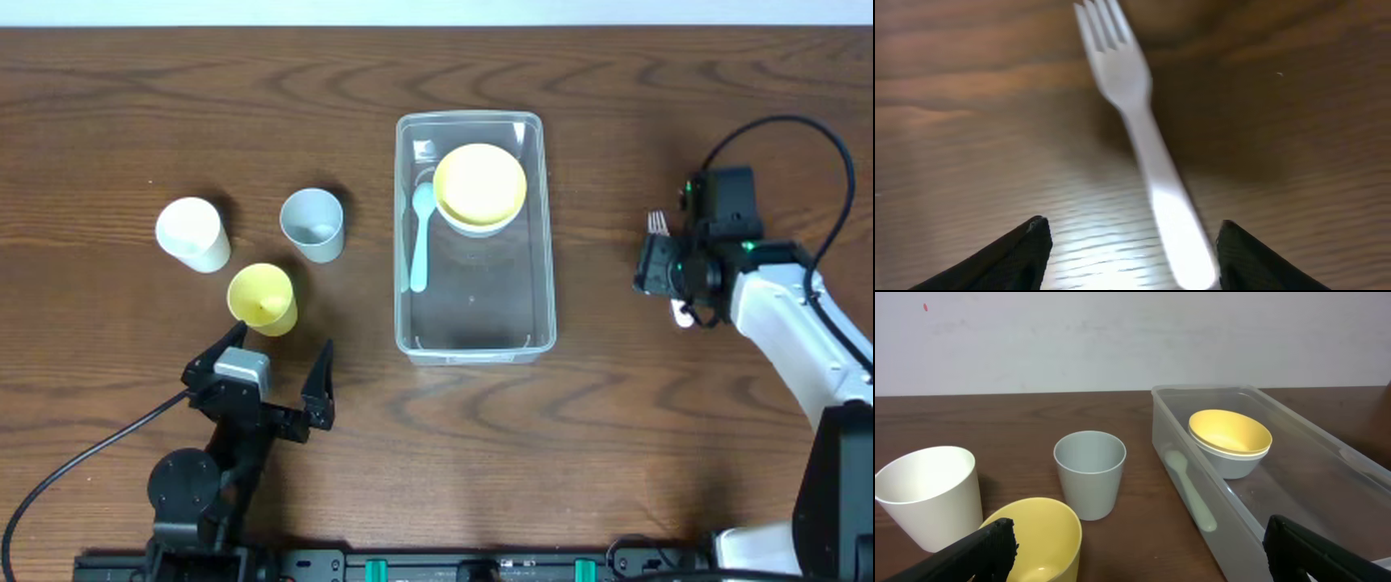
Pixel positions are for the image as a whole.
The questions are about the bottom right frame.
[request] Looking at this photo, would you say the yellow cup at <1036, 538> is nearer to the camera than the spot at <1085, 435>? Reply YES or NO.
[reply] YES
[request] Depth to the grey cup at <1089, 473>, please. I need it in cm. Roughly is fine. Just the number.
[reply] 25
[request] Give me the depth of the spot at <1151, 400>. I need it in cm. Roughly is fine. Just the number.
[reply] 60
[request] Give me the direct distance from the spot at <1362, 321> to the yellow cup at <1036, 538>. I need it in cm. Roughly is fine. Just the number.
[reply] 88
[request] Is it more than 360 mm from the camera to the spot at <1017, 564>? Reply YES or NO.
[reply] NO
